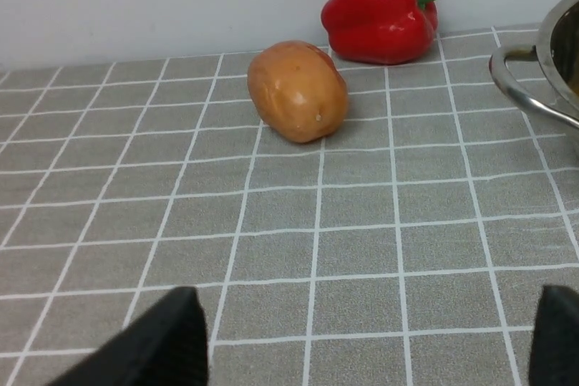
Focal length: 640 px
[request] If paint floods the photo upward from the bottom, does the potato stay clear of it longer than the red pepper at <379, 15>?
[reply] no
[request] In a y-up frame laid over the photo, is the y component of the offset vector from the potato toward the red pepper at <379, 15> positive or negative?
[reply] positive
